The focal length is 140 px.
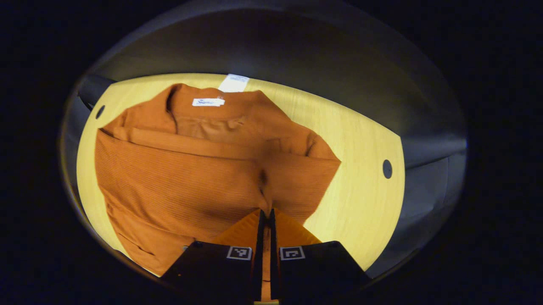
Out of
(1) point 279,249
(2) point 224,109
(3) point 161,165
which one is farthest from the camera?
(2) point 224,109

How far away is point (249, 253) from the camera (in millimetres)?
61

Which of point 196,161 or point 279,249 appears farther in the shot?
point 196,161

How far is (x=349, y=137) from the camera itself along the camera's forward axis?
0.775 ft

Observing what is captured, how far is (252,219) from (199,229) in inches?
3.00

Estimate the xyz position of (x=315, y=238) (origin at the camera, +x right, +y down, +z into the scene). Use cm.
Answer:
(3.6, 7.4, 8.4)

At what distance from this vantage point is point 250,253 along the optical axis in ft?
0.200

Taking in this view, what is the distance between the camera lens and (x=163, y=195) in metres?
0.127

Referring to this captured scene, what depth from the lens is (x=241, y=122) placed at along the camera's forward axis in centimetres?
19.2

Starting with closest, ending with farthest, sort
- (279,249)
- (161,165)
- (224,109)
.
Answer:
(279,249), (161,165), (224,109)

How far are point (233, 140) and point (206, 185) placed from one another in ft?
0.259

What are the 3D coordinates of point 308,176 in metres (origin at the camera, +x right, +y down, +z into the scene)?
(0.052, 0.031, 0.177)

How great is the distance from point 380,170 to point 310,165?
215mm

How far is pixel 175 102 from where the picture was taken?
179 mm

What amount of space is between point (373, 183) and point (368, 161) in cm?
5.7

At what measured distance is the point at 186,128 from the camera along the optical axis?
17.5 centimetres

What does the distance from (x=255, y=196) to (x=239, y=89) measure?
0.671 feet

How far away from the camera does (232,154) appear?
6.63 inches

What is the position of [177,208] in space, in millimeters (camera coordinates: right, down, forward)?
(-114, 74, 126)

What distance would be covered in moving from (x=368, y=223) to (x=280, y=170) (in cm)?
24.7

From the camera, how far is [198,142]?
0.529ft

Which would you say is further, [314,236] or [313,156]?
[313,156]

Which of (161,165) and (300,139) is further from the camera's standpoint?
(300,139)
